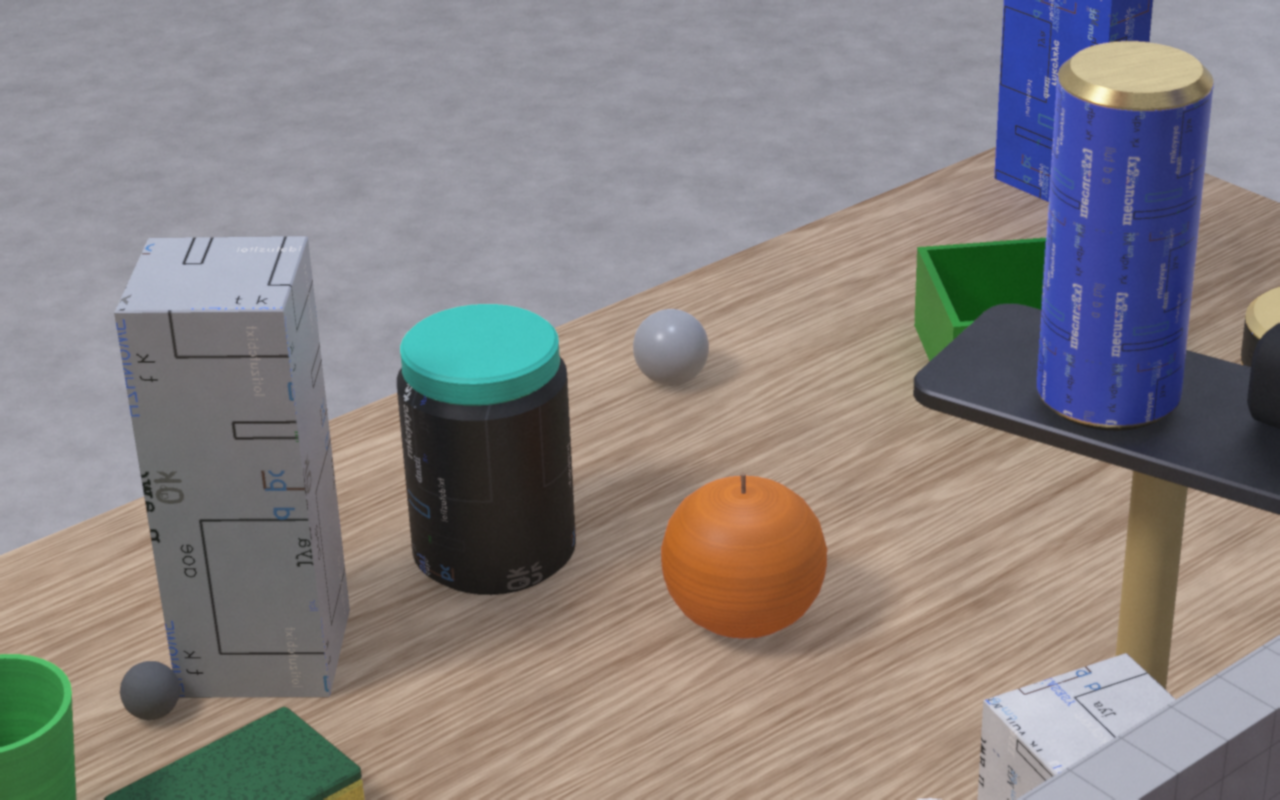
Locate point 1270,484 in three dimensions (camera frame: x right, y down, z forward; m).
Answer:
(0.222, 0.030, 0.832)

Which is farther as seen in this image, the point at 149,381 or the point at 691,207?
the point at 691,207

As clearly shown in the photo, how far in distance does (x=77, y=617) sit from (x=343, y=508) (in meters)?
0.151

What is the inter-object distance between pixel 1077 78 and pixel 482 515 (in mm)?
424

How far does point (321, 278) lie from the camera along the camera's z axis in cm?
301.0

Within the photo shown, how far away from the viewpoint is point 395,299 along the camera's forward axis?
295.5 cm

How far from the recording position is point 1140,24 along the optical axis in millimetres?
1437

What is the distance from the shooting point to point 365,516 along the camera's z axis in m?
1.223

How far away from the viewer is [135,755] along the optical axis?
3.482 ft

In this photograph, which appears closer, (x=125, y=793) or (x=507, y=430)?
(x=125, y=793)

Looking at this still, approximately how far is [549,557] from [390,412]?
0.195 metres

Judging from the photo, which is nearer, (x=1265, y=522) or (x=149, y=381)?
(x=149, y=381)

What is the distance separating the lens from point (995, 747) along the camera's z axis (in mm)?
830

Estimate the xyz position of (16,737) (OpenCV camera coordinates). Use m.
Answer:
(-0.263, 0.142, 0.995)

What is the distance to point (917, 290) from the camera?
4.467ft

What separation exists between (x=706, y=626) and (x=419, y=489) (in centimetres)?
15.5

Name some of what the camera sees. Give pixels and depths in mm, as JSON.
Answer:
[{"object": "jar", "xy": [486, 448], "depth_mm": 1109}]

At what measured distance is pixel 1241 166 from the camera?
3.214 meters
